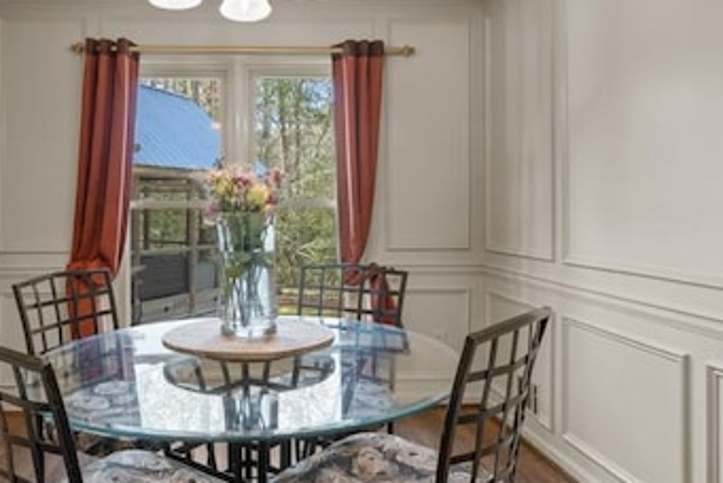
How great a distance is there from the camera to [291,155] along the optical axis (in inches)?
164

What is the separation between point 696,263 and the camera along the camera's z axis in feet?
7.83

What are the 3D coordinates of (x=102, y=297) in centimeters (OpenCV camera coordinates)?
(-148, 32, 374)

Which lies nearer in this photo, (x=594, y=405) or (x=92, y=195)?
(x=594, y=405)

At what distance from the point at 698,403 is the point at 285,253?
7.74 ft

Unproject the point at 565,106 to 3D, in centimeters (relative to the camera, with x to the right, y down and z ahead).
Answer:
(89, -61, 323)

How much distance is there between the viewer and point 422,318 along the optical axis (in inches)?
164

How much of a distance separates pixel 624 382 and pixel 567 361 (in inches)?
18.3

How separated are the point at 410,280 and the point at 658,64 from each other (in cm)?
194

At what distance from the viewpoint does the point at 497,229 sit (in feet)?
13.2

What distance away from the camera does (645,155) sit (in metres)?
2.65

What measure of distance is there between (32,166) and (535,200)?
9.06 feet

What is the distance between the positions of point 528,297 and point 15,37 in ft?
10.4

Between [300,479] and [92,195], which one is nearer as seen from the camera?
[300,479]

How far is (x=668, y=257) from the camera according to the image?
252cm

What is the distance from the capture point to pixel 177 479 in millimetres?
1684

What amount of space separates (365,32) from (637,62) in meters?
1.77

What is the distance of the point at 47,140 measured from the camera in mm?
3743

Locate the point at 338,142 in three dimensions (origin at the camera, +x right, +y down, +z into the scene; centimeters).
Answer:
(-15, -58, 402)

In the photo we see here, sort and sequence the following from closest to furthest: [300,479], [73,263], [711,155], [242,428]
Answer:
[242,428], [300,479], [711,155], [73,263]

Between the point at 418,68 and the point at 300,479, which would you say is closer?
the point at 300,479

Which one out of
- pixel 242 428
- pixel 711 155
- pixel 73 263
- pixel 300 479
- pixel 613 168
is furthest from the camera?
pixel 73 263

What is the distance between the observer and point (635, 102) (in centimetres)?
271
